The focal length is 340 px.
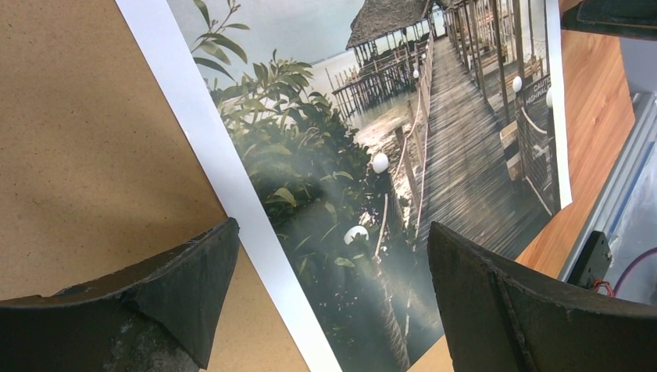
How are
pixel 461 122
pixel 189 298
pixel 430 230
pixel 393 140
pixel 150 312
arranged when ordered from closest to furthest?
pixel 150 312 < pixel 189 298 < pixel 430 230 < pixel 393 140 < pixel 461 122

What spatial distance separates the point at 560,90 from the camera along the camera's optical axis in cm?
29.2

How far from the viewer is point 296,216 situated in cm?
16.8

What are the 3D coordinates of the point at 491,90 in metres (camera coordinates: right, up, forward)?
(0.117, 0.068, 0.239)

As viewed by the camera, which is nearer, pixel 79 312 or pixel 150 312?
pixel 79 312

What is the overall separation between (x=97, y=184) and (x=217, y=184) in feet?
0.140

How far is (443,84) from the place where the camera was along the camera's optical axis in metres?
0.211

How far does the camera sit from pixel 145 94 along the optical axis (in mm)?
126

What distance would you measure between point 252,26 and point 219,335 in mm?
139

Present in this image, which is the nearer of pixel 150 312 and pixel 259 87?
pixel 150 312

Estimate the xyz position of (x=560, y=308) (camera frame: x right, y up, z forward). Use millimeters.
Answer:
(45, -23, 63)

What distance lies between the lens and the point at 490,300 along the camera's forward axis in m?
0.089

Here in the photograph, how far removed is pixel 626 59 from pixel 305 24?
0.420m

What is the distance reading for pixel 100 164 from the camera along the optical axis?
12.1cm

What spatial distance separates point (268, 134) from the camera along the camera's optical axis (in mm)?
154

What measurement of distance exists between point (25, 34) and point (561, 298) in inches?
6.48

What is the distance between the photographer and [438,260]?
13.2 centimetres

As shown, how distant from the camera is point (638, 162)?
0.442 meters

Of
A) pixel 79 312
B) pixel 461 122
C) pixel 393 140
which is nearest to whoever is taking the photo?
pixel 79 312

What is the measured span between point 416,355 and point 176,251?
20.0 centimetres

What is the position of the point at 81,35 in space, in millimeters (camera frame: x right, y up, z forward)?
(-83, 50, 114)

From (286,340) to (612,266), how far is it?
1.558 feet

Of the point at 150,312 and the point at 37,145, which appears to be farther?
the point at 37,145
